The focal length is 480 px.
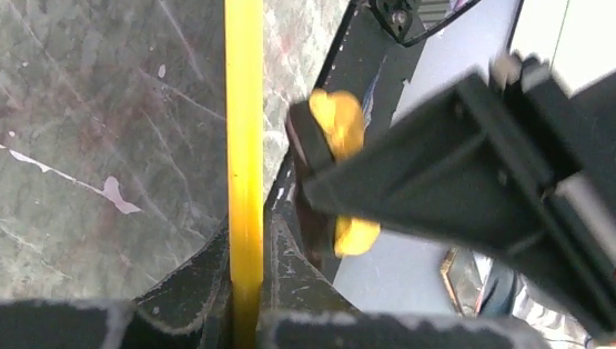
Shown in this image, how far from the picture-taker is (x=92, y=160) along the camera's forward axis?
0.272 meters

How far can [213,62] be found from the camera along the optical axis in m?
0.329

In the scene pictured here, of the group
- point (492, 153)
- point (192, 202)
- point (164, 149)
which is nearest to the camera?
point (492, 153)

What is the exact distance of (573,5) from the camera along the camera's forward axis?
3.210 ft

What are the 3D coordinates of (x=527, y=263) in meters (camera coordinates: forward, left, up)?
(0.167, -0.074, -0.030)

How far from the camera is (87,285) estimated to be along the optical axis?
28.1 centimetres

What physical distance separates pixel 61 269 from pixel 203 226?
0.338ft

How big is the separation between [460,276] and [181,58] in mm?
555

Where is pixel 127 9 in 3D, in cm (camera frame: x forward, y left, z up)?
(27.4, 10.7, 9.7)

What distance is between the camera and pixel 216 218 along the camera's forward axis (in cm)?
35.4

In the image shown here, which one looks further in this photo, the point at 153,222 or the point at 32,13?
the point at 153,222

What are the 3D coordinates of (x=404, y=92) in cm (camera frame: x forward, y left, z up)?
(53.0, -10.5, 8.9)

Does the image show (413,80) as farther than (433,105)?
Yes

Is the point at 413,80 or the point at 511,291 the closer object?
the point at 413,80

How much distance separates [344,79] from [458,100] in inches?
10.65

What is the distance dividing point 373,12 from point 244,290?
0.420 m

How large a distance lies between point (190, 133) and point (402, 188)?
17.9 cm

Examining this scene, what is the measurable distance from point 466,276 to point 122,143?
1.950 feet

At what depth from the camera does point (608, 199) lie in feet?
0.490

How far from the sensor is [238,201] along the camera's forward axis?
90 mm

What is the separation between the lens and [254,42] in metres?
0.083

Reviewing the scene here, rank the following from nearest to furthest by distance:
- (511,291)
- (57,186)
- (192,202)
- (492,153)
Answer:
(492,153)
(57,186)
(192,202)
(511,291)

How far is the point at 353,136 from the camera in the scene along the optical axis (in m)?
0.214
